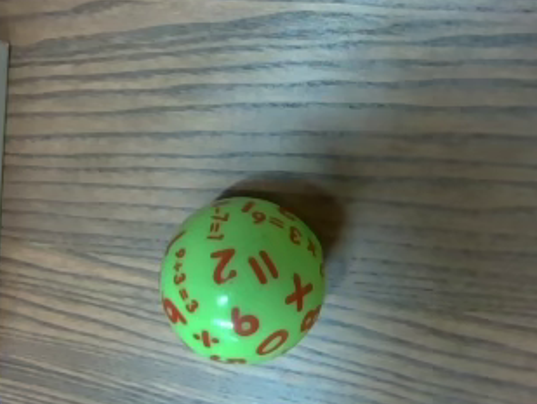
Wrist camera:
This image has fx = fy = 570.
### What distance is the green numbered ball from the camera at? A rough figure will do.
approx. 20 cm

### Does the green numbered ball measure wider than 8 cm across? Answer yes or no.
no

